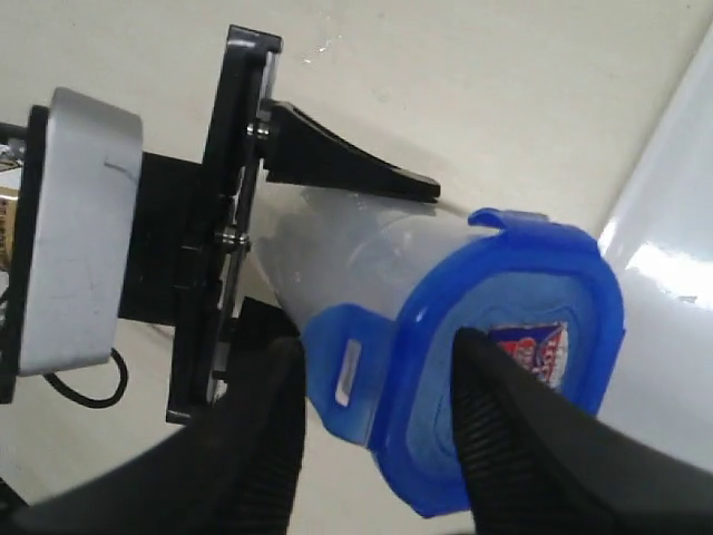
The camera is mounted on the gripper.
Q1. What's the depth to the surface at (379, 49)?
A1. 0.323 meters.

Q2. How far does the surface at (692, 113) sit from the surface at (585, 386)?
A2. 0.179 meters.

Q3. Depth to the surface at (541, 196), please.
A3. 0.289 meters.

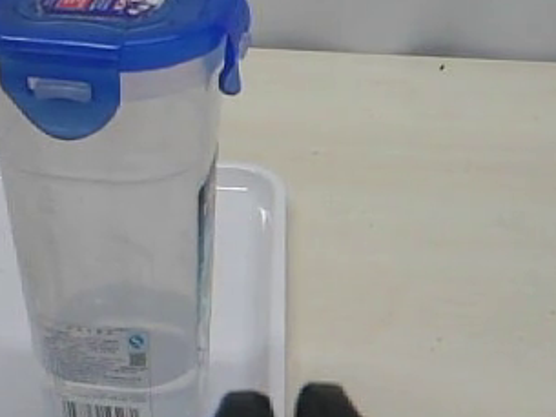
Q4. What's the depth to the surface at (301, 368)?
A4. 0.401 meters.

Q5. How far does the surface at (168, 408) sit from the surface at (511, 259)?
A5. 0.225 meters.

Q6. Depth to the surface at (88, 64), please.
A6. 0.233 meters.

